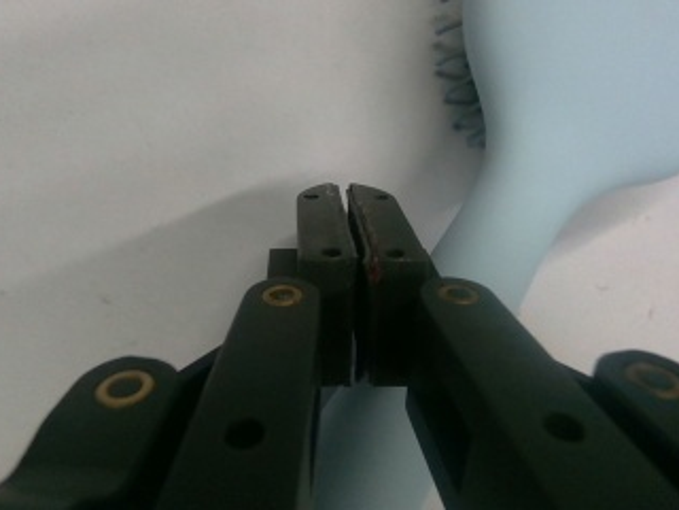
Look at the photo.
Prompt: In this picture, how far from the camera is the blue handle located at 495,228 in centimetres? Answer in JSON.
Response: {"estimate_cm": 9.5}

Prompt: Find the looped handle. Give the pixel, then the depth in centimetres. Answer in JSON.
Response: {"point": null, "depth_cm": null}

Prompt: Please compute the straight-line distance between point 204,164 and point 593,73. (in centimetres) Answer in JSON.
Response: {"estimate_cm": 8.5}

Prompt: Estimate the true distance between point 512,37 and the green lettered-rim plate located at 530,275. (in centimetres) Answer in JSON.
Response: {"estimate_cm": null}

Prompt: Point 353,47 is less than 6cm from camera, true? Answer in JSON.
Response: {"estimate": false}

